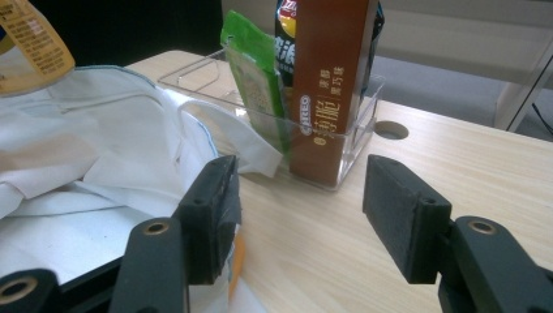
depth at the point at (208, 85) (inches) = 19.6
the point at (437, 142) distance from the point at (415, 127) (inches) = 1.6
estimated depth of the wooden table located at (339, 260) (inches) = 9.8
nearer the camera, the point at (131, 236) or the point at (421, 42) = point at (131, 236)
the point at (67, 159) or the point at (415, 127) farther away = point at (415, 127)
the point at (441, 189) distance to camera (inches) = 12.3
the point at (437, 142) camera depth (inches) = 15.0
